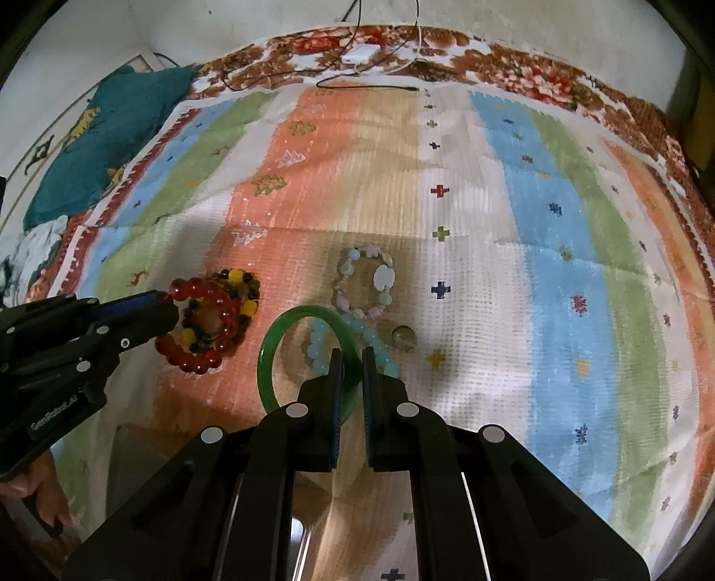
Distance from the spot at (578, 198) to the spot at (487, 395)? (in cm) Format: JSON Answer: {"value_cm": 28.9}
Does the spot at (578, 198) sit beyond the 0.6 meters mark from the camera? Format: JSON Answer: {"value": false}
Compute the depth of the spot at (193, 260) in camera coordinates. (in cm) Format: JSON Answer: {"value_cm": 25.7}
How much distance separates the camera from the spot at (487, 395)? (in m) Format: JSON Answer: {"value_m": 0.175}
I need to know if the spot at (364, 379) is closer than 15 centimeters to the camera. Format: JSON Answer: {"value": true}
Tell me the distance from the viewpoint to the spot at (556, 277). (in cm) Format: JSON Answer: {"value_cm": 21.0}
